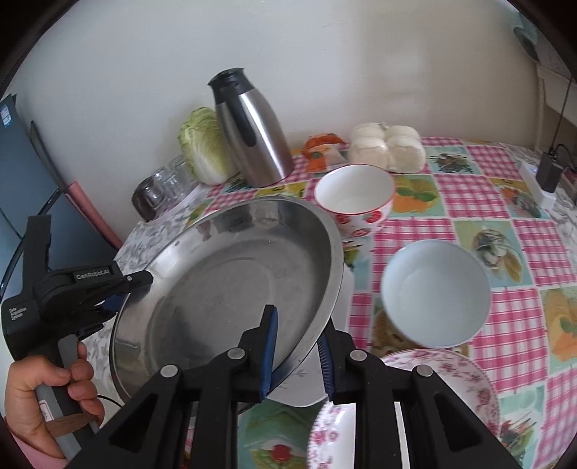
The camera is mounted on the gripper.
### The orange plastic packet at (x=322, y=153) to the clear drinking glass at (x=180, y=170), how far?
That's roughly 0.422 meters.

